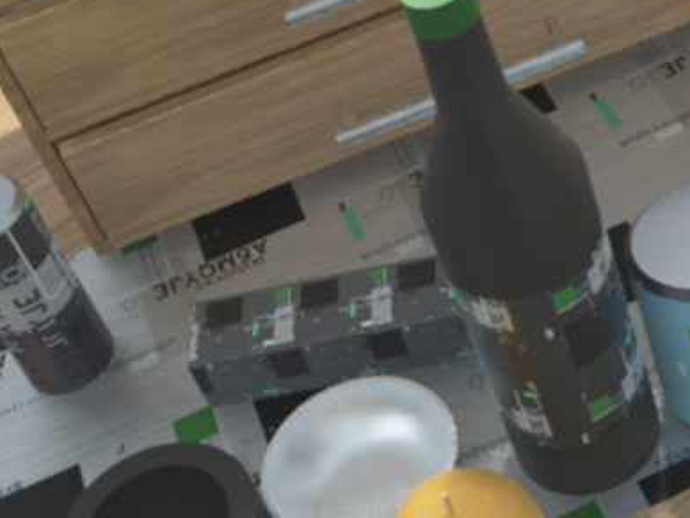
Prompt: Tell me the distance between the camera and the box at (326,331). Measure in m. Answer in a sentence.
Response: The camera's distance to the box at (326,331) comes out to 0.990 m.

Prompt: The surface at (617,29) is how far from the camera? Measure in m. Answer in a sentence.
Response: The camera's distance to the surface at (617,29) comes out to 1.101 m.

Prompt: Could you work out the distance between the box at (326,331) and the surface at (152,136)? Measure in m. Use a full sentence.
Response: The real-world distance between the box at (326,331) and the surface at (152,136) is approximately 0.172 m.

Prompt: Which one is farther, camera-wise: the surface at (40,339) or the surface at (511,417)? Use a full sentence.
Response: Between the surface at (40,339) and the surface at (511,417), the object deeper in the scene is the surface at (40,339).

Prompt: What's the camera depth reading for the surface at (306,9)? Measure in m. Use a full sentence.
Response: The range from the camera to the surface at (306,9) is 0.999 m.

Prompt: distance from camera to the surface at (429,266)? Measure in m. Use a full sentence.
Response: Relative to the camera, the surface at (429,266) sits at a depth of 1.000 m.

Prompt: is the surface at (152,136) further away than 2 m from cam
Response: Nope.

